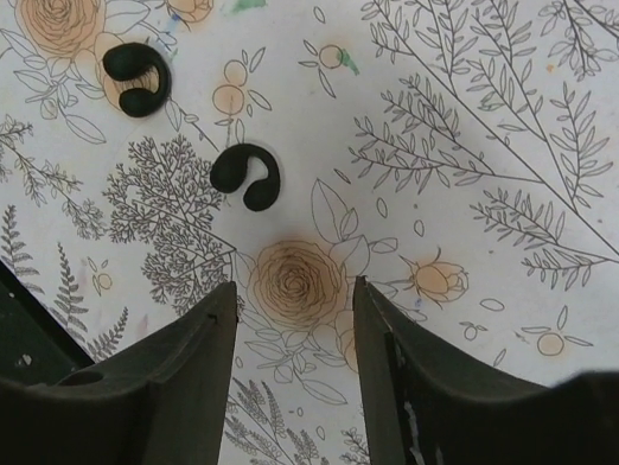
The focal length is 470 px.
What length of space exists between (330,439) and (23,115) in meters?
0.196

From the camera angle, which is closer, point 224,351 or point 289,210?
point 224,351

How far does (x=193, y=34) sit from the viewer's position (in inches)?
6.85

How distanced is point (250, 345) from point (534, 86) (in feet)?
0.483

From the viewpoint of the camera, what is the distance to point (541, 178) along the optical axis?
160mm

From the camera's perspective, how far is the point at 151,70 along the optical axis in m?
0.181

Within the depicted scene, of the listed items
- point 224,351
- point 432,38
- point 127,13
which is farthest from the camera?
point 127,13

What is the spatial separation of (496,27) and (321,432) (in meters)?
0.173

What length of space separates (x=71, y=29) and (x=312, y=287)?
5.61 inches

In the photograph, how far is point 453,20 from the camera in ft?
0.505

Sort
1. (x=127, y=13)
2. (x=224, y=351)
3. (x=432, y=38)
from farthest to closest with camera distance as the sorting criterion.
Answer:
(x=127, y=13), (x=432, y=38), (x=224, y=351)

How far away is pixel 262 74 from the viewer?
0.172 m

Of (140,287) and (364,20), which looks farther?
(140,287)

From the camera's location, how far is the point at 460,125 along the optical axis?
16.1cm

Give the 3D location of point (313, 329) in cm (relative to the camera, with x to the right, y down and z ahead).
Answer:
(0.2, 4.0, 19.3)

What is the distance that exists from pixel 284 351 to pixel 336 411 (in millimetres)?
34

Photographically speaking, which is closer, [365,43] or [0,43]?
[365,43]

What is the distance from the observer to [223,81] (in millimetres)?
176

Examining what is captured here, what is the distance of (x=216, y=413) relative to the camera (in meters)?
0.110

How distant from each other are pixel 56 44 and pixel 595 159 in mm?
208

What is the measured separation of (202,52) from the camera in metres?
0.175

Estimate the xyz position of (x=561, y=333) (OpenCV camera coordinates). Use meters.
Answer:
(0.092, 0.037, 0.172)

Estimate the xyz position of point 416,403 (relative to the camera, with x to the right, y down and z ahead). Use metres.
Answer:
(0.016, 0.025, 0.068)
